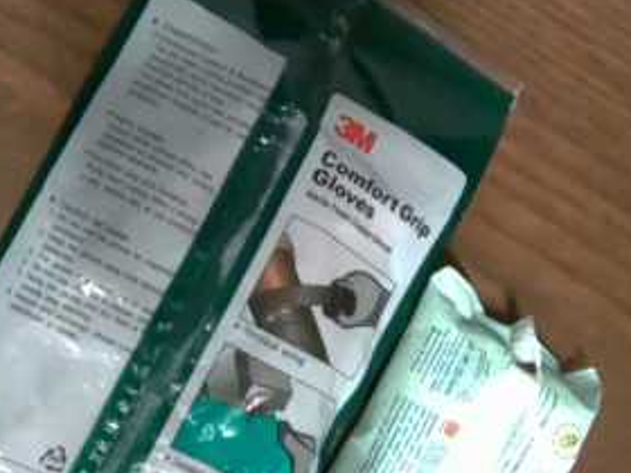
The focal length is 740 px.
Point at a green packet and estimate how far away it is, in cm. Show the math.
Pixel: (181, 325)
Opposite edges: (6, 230), (350, 419)
Apparent size = √((350 − 6)² + (419 − 230)²) = 393 px
Actual size ≈ 13.2 cm
Depth = focal length × actual size ÷ apparent size = 740 × 13.2 ÷ 393 = 24.9 cm
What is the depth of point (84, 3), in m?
0.246
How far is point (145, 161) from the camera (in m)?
0.239
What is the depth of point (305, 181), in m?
0.247
